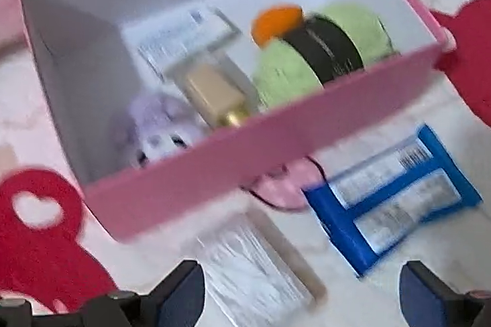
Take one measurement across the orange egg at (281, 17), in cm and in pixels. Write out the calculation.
True size ≈ 5.0 cm
Edges: (251, 35), (299, 7)
Size in pixels = √((299 − 251)² + (35 − 7)²) = 56 px
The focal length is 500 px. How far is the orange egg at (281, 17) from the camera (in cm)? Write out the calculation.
Depth = focal length × true size / size in pixels = 500 × 5.0 / 56 = 44.6 cm
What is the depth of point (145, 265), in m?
0.363
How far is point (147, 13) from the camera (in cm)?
45.8
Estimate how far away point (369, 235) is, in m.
0.377
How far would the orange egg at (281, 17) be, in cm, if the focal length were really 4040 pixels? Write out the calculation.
Depth = focal length × true size / size in pixels = 4040 × 5.0 / 56 = 360.7 cm
